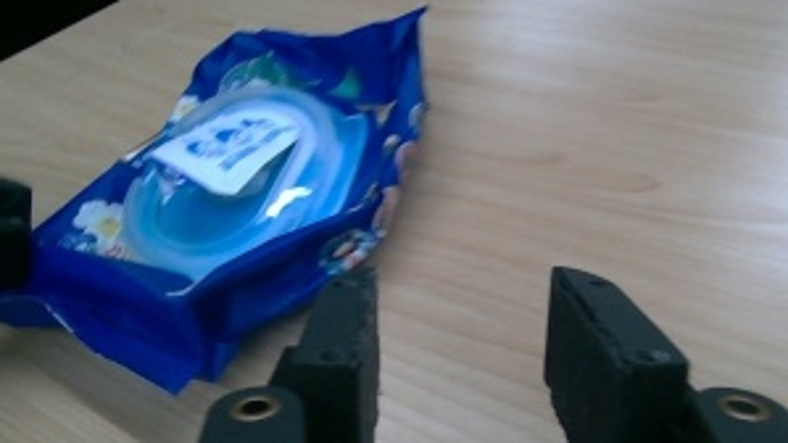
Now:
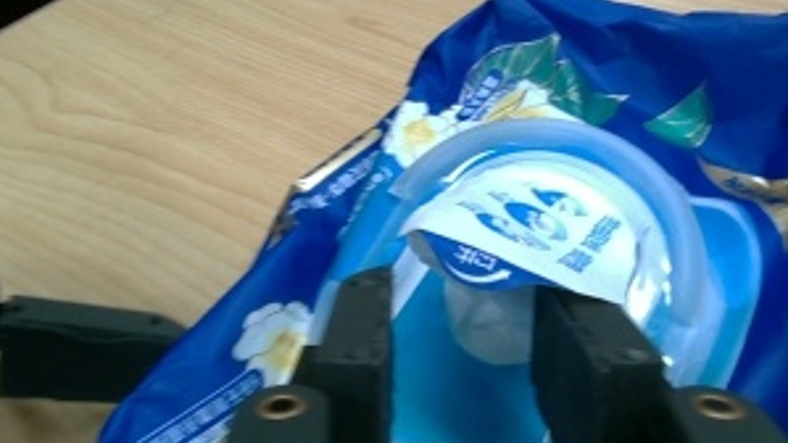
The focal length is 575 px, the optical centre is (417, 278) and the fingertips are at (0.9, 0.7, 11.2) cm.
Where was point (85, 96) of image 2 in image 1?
[13, 132]
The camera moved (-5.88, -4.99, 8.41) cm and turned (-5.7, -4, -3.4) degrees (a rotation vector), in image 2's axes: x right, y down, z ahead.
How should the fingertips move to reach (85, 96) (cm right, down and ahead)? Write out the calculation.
Same point in image 1: (13, 132)
Lens distortion: small
Without the rotation = (13, 132) rotated by (5.7, 4, 3.4) degrees = (69, 55)
Parallax in y = 55 − 96 = -41 px
Pixels from centre = 55 − 278 = -223 px
Depth = (focal length × move down − pixels from centre × move ahead) / parallax = (575 × (-4.99) − (-223) × 8.41) / (-41) = (-2869.25 − (-1875.43)) / (-41) = -993.82 / (-41) = 24.2 cm
Right of the camera ≈ -14.2 cm
Down from the camera ≈ -7.7 cm
From the fingertips = (right, down, depth) − fingertips = (-14.2, -7.7, 24.2) − (0.9, 0.7, 11.2) = (-15.1, -8.4, 13.0) cm
Is that point where the fingertips would close? no
